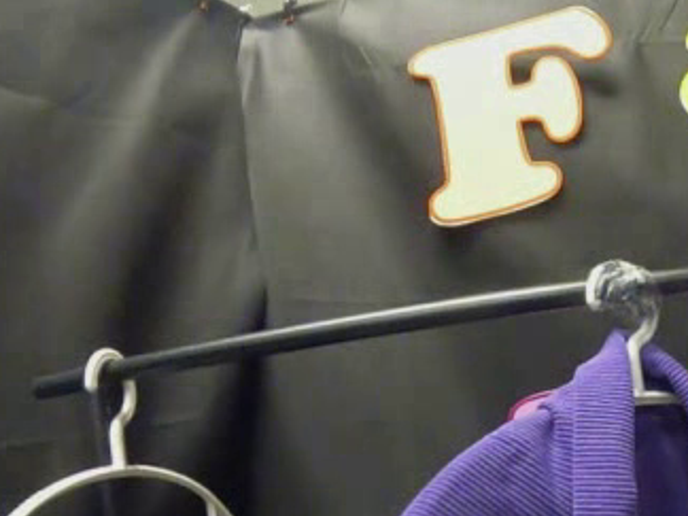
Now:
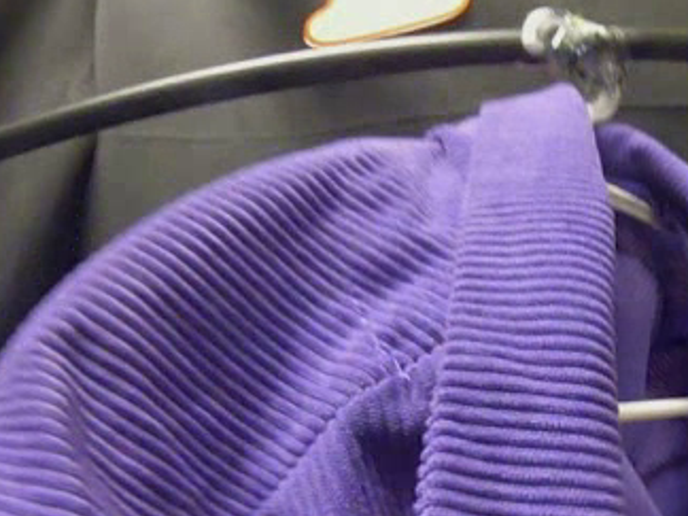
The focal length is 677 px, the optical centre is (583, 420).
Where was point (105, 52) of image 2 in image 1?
[262, 218]
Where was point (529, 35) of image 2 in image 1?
[594, 287]
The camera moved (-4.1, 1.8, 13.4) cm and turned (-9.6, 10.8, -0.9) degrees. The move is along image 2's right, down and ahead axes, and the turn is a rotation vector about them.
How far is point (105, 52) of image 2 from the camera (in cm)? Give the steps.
In image 1: (262, 218)
Lens distortion: too large to triangulate
Estimated depth ≈ 45.3 cm
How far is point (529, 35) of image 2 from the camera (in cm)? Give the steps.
In image 1: (594, 287)
Lens distortion: too large to triangulate
Estimated depth ≈ 21.9 cm
